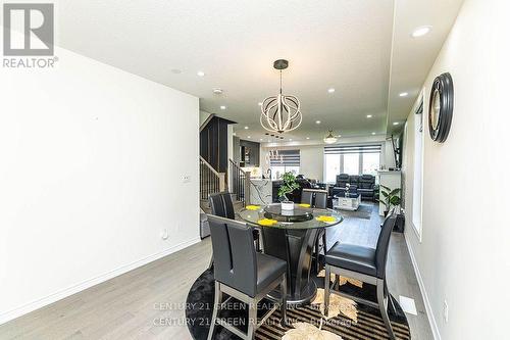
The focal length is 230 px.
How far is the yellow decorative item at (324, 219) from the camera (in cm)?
249.0
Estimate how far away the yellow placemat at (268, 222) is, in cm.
234.8
